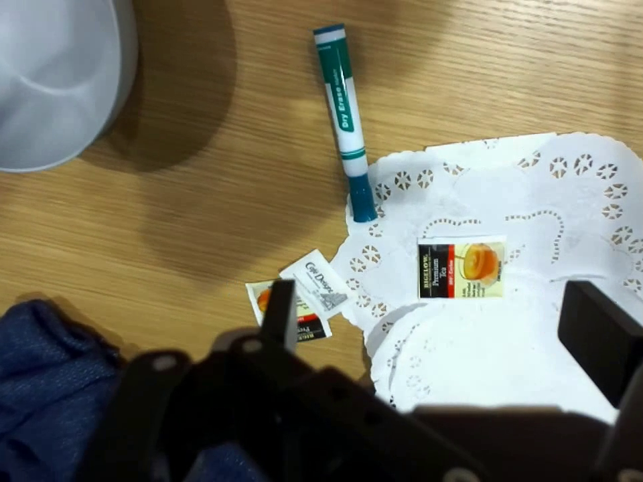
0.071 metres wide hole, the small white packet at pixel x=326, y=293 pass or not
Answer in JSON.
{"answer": true}
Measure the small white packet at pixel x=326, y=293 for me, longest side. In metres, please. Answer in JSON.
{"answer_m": 0.057}
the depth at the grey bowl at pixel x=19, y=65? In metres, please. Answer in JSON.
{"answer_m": 0.345}
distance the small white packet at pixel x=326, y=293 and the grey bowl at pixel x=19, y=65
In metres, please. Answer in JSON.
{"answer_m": 0.278}
